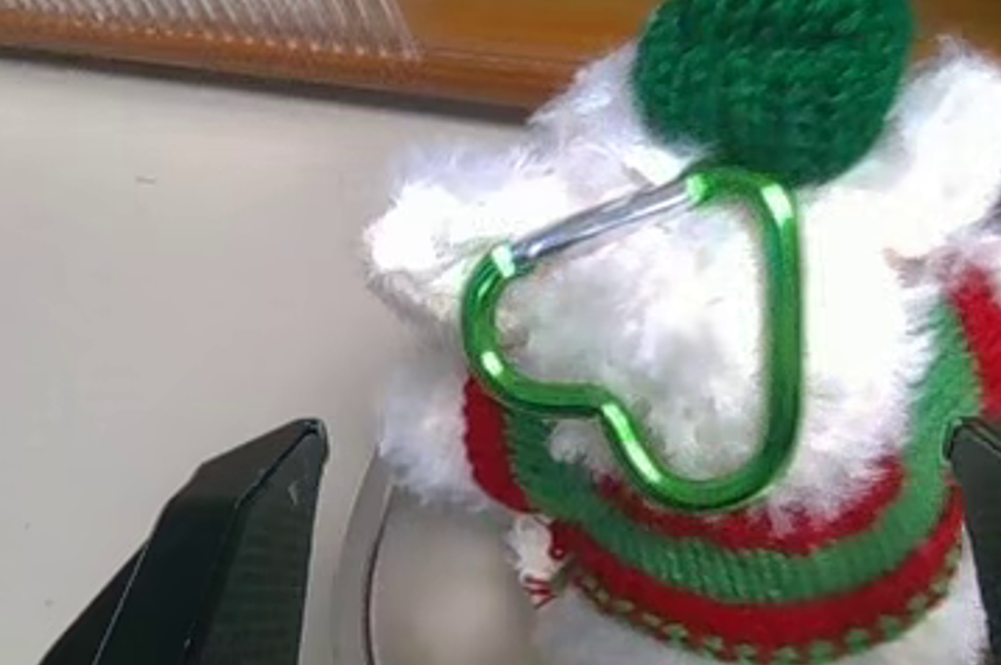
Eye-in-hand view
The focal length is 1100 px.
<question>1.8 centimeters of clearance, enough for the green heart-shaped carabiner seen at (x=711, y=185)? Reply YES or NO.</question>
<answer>NO</answer>
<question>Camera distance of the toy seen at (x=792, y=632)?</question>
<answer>Its depth is about 5.9 inches.</answer>
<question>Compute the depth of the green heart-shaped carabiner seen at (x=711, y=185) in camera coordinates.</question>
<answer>I'd say 5.0 inches.</answer>
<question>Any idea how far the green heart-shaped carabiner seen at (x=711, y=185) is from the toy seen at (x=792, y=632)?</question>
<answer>It comes to 2.5 inches.</answer>
